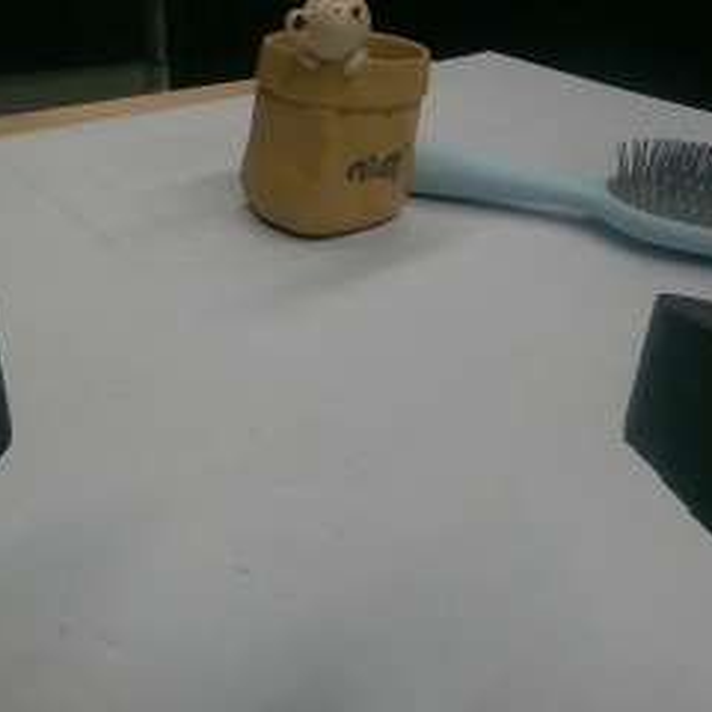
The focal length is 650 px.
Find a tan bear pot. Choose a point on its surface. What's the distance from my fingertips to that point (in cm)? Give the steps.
Where the fingertips would meet: at (314, 329), depth ~ 10.8 cm
Tan bear pot: at (330, 155), depth ~ 27.7 cm
Forward = object depth - fingertip depth = 27.7 - 10.8 = 16.9 cm
Right of the fingertips ~ 1.4 cm
Down from the fingertips ~ -8.2 cm
Total distance = sqrt(forward**2 + right**2 + down**2) = sqrt(16.9**2 + 1.4**2 + (-8.2)**2) = 18.8 cm
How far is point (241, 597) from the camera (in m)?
0.151
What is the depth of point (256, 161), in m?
0.298
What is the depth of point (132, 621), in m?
0.144
